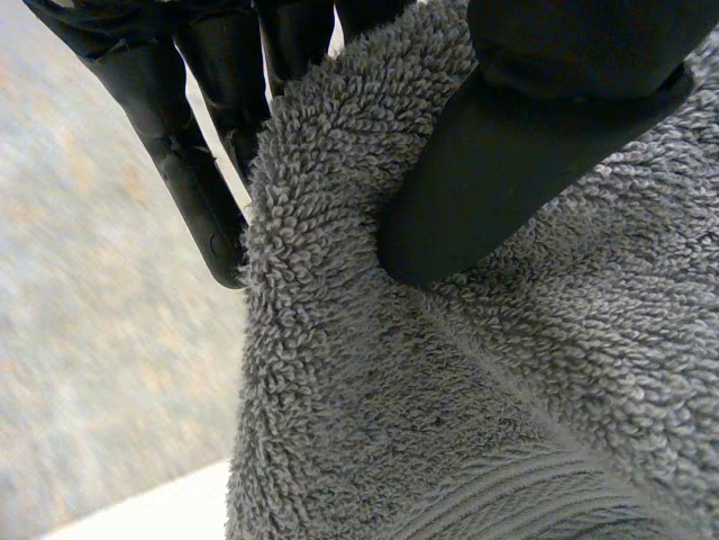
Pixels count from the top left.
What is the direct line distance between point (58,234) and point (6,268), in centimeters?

Estimated: 7.5 cm.

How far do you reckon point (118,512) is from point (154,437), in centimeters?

Around 10.0 cm.

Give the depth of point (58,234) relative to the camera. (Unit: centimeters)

Point (58,234) sits about 56.6 cm away.

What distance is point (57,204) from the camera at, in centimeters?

56.4 cm.

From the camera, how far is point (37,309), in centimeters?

56.4 cm.

